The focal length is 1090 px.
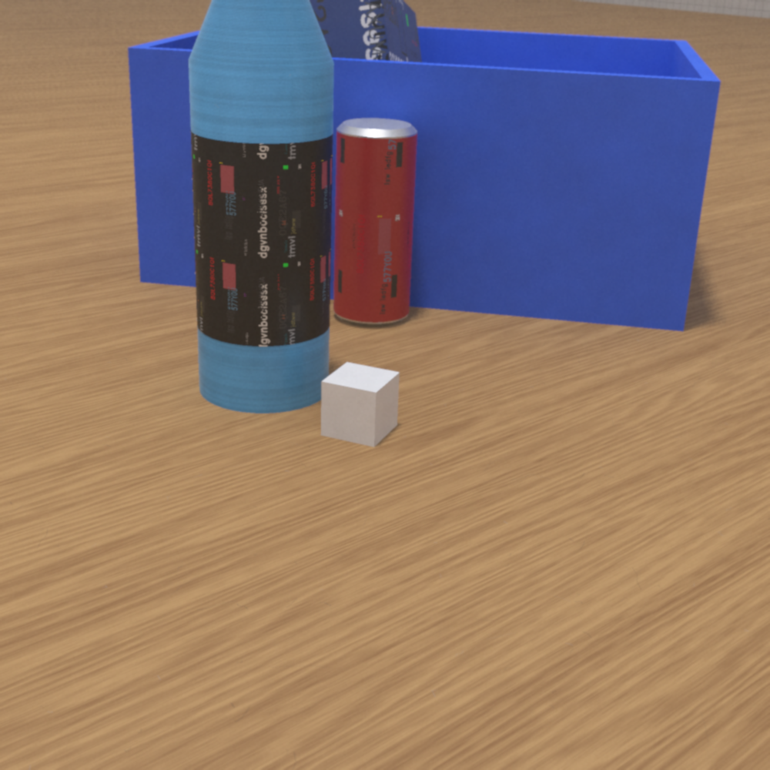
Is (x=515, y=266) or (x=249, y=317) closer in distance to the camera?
(x=249, y=317)

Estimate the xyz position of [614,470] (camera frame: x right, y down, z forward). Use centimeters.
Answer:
(11.8, 4.4, 56.2)

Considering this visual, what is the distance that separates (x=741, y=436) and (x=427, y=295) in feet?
0.866

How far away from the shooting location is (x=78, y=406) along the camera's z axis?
0.612 meters

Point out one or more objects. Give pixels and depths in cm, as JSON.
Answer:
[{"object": "can", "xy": [373, 220], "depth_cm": 71.7}]

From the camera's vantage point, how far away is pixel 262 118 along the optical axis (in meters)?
0.549

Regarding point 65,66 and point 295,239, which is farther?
point 65,66

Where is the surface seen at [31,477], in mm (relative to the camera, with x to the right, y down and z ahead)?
(-173, 45, 533)

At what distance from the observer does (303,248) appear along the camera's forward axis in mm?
584

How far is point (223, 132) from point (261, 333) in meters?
0.109

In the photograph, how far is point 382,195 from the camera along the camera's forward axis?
2.333 ft

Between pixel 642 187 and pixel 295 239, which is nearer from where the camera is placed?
pixel 295 239

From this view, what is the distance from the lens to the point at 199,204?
58.3 centimetres

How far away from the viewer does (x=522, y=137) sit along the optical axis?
735mm

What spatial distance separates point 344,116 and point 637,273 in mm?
229

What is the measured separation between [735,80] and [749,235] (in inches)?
50.24

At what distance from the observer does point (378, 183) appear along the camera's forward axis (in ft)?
2.322

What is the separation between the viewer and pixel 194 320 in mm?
750
